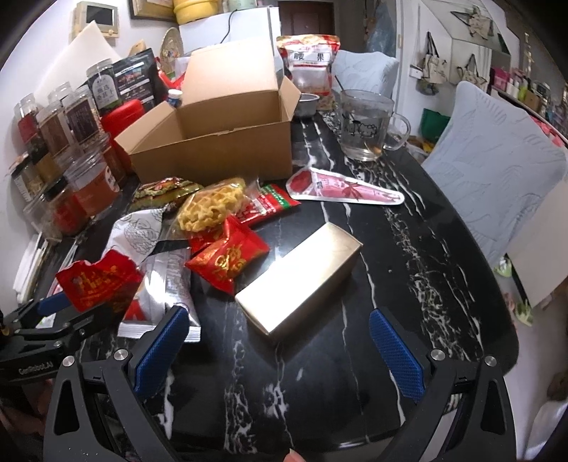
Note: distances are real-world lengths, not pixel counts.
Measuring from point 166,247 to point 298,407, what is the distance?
22.0 centimetres

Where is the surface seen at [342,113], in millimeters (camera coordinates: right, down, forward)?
(98, -203, 291)

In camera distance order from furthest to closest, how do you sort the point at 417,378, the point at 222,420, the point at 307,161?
the point at 307,161 > the point at 222,420 > the point at 417,378

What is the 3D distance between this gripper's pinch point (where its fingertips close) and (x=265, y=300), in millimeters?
17

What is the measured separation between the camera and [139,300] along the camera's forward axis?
131mm

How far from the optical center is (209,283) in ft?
0.606

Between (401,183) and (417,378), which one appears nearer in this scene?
(417,378)

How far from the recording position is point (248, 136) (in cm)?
24.6

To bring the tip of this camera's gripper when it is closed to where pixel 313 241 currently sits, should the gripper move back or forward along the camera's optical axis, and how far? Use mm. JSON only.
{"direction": "forward", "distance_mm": 41}

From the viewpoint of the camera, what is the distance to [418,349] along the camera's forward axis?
6.6cm

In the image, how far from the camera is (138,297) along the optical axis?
132 millimetres

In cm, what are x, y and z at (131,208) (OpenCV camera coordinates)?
(-20.4, -4.7, 24.9)

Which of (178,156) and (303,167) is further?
(303,167)

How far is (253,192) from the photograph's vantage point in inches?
9.83

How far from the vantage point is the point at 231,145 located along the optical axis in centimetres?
25.3

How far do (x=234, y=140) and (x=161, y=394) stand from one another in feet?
0.934

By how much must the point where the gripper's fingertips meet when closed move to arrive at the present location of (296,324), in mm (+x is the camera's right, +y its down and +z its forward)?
(12, 27, 32)

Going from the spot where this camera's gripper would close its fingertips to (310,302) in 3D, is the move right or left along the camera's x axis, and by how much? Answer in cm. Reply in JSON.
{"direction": "right", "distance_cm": 2.1}

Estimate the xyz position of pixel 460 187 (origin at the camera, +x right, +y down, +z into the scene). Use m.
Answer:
(0.517, -0.158, 0.453)

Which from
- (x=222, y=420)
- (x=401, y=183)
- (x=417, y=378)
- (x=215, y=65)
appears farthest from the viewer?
(x=215, y=65)

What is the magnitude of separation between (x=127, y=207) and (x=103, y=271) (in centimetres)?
21.6

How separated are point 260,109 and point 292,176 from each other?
9.53 inches

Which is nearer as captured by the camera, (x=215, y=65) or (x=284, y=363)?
(x=284, y=363)

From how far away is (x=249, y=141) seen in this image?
0.828 feet

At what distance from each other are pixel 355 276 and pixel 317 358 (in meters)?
0.085

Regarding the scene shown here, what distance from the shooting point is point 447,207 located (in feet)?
0.831

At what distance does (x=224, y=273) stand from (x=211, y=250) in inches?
1.01
